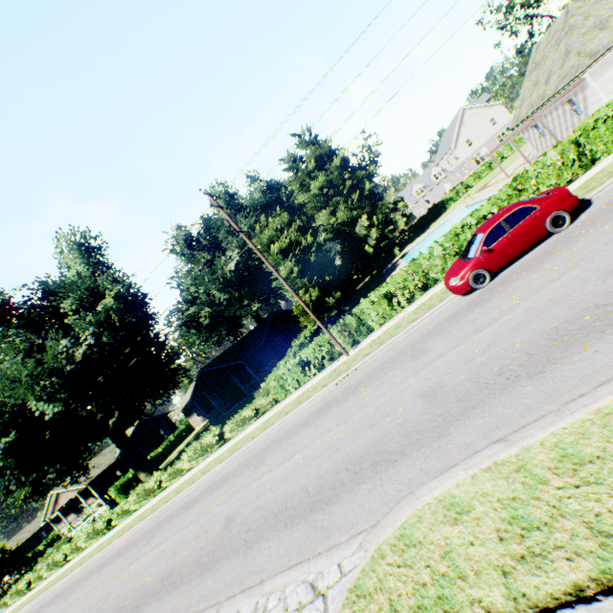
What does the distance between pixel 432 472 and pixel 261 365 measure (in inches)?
1774

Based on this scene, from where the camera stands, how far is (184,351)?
74.2 meters

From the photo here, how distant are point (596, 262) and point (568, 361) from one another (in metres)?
3.64

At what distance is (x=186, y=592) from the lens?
8.41 meters

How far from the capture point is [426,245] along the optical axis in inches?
1646

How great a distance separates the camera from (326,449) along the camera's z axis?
374 inches

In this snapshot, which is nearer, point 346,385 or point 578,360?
point 578,360

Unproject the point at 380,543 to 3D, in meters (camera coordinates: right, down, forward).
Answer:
(1.22, 3.90, 5.04)

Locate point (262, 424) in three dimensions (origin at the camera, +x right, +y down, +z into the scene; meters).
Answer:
(-2.54, 6.89, 17.86)

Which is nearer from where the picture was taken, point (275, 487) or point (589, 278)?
point (589, 278)

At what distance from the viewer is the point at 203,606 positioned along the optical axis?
727 centimetres

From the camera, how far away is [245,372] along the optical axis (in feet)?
129

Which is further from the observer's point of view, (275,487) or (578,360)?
(275,487)

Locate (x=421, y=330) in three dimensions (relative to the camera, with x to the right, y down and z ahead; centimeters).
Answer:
(460, 97, 1223)

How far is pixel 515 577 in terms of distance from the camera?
338cm

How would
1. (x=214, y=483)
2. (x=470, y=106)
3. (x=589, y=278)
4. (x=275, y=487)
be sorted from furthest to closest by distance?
(x=470, y=106), (x=214, y=483), (x=275, y=487), (x=589, y=278)

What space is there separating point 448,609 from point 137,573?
14.4 m

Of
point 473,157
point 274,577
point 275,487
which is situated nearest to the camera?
point 274,577

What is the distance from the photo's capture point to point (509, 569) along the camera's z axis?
349cm

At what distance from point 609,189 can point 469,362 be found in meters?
8.78

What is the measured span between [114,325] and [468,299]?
26.5 m

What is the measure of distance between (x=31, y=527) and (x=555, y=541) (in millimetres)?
103889

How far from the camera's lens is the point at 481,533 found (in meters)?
4.04
